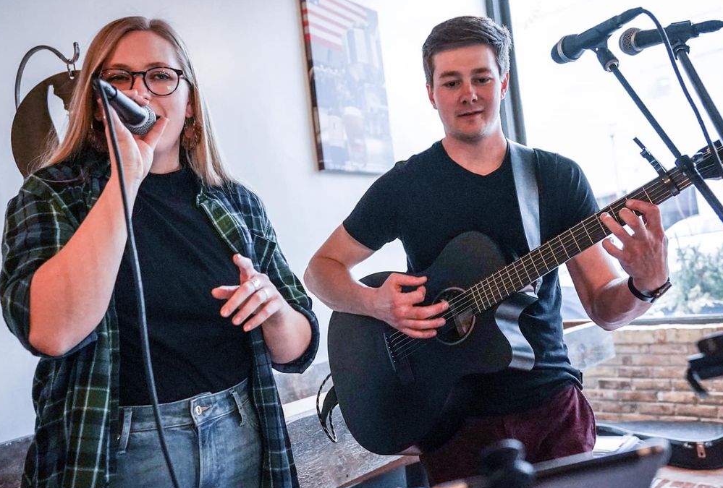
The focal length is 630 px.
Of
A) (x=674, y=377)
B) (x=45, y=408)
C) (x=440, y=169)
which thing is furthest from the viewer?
(x=674, y=377)

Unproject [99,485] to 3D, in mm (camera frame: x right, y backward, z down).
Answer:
(-438, -1090, 405)

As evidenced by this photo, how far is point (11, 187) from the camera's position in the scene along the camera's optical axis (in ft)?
6.61

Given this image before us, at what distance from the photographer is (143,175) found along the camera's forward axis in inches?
44.7

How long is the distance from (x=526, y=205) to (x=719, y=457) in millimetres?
2247

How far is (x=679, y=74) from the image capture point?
1.08m

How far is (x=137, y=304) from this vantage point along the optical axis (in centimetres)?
117

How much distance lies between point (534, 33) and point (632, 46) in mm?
3359

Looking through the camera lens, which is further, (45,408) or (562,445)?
(562,445)

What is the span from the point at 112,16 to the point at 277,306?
1.67m

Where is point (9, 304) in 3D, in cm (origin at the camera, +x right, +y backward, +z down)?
(-57, -106, 10)

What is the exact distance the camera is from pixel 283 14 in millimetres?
3015

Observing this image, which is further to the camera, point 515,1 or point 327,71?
point 515,1

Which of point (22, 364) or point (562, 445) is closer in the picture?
point (562, 445)

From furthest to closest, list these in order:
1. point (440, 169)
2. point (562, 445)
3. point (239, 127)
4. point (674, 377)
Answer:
point (674, 377), point (239, 127), point (440, 169), point (562, 445)

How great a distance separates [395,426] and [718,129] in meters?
1.16

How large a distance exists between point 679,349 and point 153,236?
10.8 feet

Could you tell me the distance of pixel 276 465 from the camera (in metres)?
1.30

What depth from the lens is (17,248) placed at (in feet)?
3.67

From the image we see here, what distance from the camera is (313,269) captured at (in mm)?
2063

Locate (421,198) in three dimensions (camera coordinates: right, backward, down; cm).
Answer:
(18, -183, -13)

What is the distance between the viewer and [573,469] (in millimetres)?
616

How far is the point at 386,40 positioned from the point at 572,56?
2.48m
